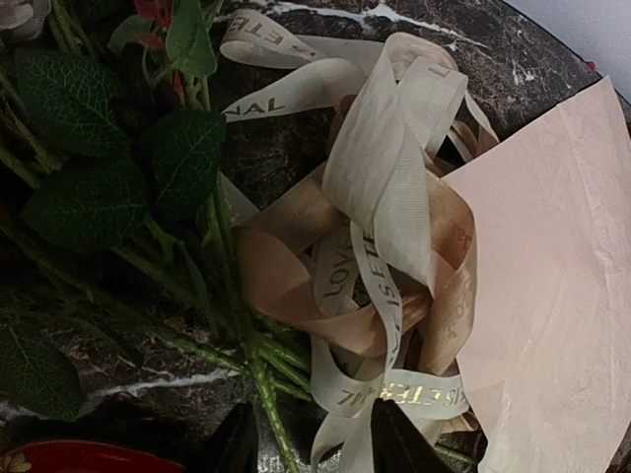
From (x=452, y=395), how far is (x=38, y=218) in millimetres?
183

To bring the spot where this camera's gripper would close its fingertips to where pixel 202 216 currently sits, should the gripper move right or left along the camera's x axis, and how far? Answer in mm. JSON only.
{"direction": "left", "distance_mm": 37}

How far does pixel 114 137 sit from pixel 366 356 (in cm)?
11.5

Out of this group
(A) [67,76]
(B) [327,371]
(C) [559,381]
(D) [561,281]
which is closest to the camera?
(A) [67,76]

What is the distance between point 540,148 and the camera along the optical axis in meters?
0.209

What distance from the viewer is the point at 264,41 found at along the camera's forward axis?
0.136m

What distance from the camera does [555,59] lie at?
0.878ft

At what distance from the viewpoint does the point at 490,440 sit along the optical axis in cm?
18.6

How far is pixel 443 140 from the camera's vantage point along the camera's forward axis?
6.58 inches

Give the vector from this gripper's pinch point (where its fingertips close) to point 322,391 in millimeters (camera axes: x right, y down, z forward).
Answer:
(4, 7, 32)

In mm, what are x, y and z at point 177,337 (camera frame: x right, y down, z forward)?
(-55, 42, 133)

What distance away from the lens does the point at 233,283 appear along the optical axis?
113mm

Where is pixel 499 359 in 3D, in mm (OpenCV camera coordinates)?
(112, 70, 166)

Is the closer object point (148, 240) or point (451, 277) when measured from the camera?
point (148, 240)

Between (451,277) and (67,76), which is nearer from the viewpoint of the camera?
(67,76)

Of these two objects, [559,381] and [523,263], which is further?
[559,381]

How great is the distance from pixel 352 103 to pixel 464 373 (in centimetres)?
13.6

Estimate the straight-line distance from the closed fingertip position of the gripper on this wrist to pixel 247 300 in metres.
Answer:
0.044

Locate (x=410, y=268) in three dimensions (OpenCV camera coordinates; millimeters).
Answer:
(45, 13, 142)

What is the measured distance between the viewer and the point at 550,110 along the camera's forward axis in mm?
240

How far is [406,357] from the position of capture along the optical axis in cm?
14.7

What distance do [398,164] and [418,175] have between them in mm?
12

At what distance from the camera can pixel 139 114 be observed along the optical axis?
0.100 metres

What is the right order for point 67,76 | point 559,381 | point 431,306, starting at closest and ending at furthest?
point 67,76, point 431,306, point 559,381

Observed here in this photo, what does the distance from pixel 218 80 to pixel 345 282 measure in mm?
111

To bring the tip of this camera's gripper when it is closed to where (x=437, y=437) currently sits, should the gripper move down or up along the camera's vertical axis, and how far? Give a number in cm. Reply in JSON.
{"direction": "down", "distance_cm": 4.7}

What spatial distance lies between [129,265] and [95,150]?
0.195 ft
